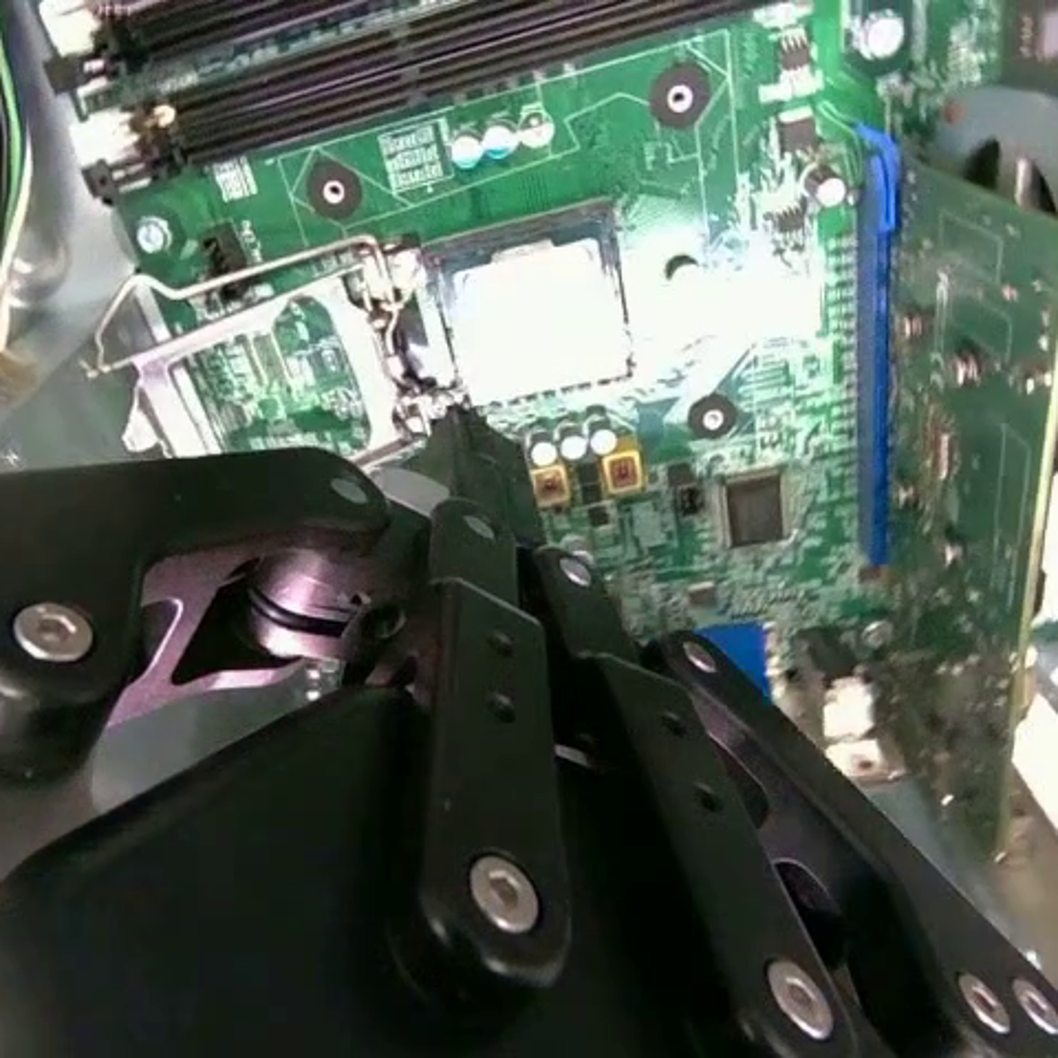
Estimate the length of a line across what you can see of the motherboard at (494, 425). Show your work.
Actual span ≈ 17.6 cm
Edge pixels: (124, 425), (1056, 425)
Span in pixels = 1056 - 124 = 932 px
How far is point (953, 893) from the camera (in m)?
0.096
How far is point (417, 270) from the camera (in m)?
0.199
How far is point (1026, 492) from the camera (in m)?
0.145
